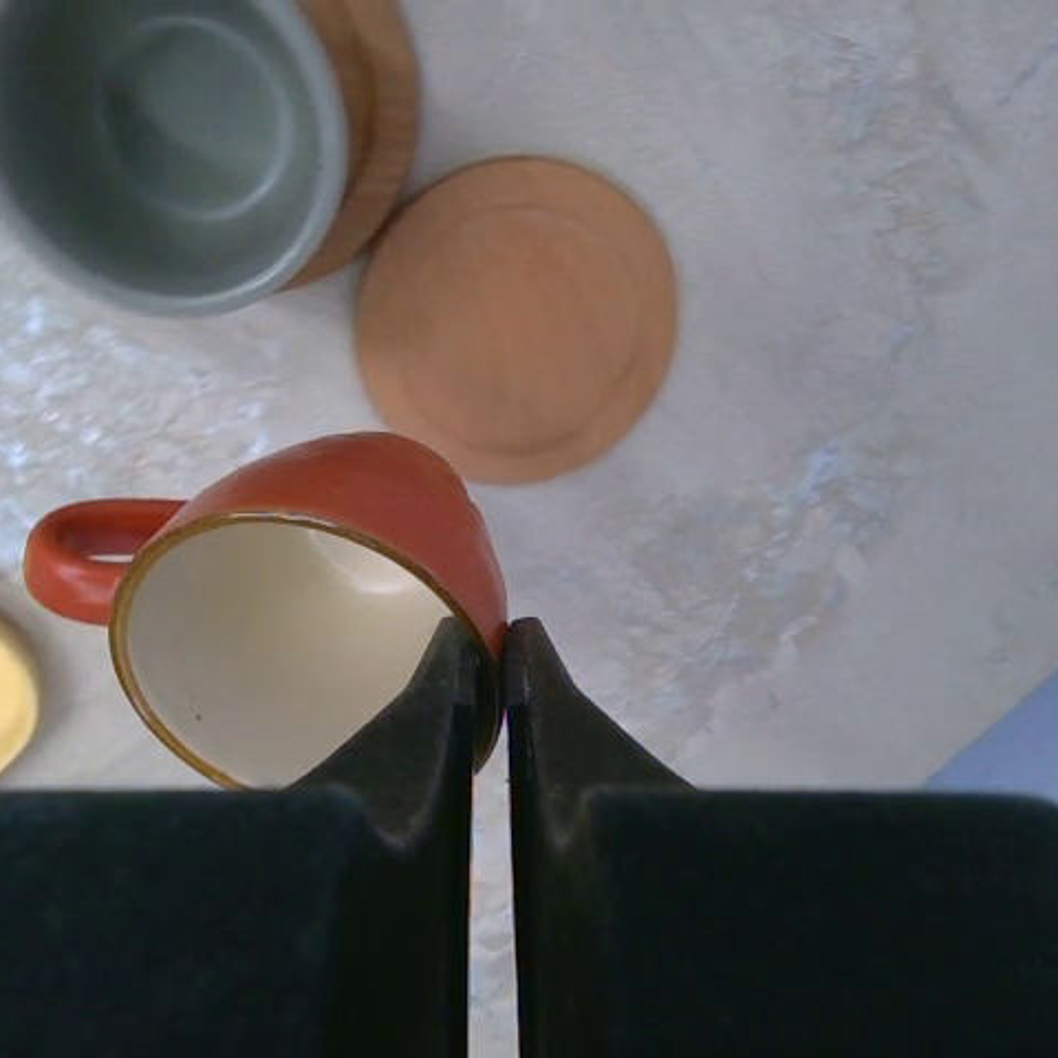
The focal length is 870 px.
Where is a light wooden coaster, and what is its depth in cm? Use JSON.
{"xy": [516, 303], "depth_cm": 23.3}
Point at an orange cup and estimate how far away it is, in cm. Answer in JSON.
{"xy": [276, 605], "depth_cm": 17.0}
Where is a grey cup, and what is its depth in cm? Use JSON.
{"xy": [159, 142], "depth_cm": 19.6}
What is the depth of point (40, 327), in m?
0.223
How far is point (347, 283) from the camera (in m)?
0.229
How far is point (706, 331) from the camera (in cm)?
25.2
